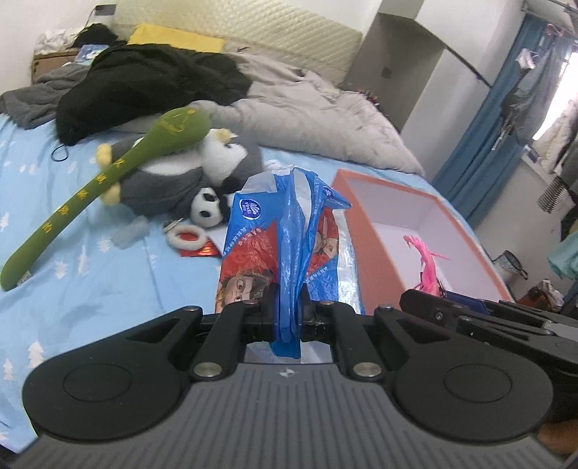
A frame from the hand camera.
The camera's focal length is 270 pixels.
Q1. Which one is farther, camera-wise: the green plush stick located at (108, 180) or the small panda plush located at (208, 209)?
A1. The small panda plush

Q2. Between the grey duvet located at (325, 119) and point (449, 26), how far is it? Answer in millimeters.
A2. 1520 millimeters

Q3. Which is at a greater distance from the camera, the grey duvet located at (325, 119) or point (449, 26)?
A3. Point (449, 26)

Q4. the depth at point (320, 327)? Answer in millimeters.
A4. 97 millimeters

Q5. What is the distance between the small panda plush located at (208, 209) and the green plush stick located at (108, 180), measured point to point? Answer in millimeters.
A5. 164 millimeters

